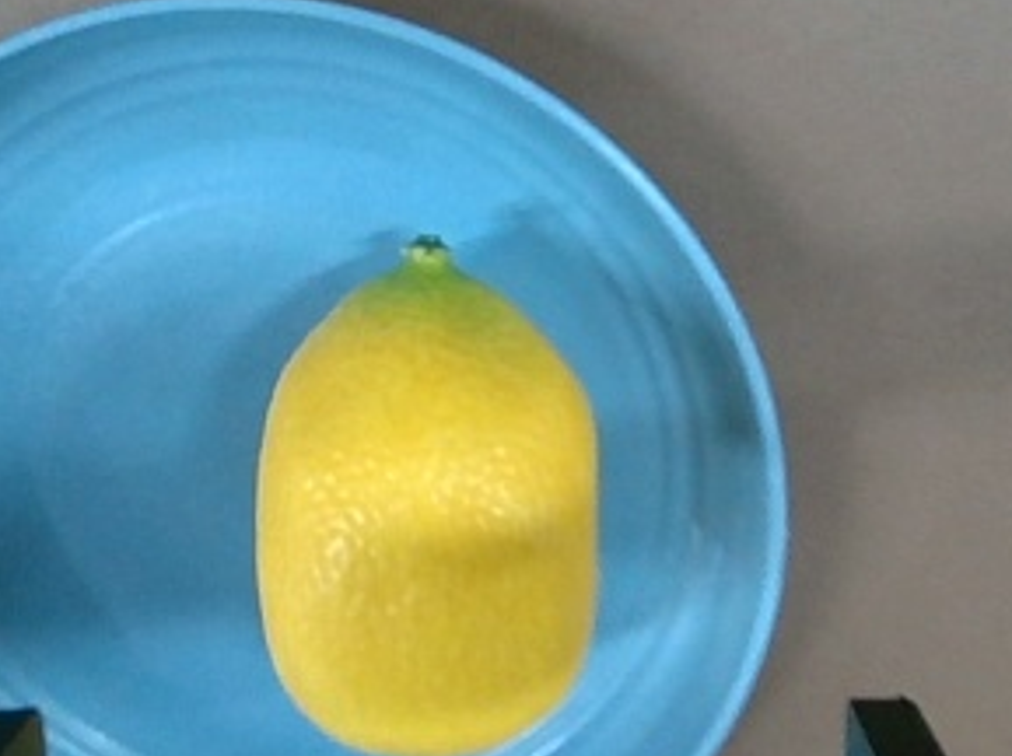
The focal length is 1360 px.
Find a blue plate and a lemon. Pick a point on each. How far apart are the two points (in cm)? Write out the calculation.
Blue plate: at (54, 285), depth ~ 26.6 cm
Lemon: at (428, 449), depth ~ 21.6 cm
Gap across the image ~ 8.2 cm
Depth gap = 26.6 - 21.6 = 5.0 cm
Total distance = sqrt(gap across the image**2 + depth gap**2) = sqrt(8.2**2 + 5.0**2) = 9.6 cm
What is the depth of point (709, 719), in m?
0.260
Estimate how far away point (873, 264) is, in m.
0.262
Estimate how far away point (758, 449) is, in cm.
24.2
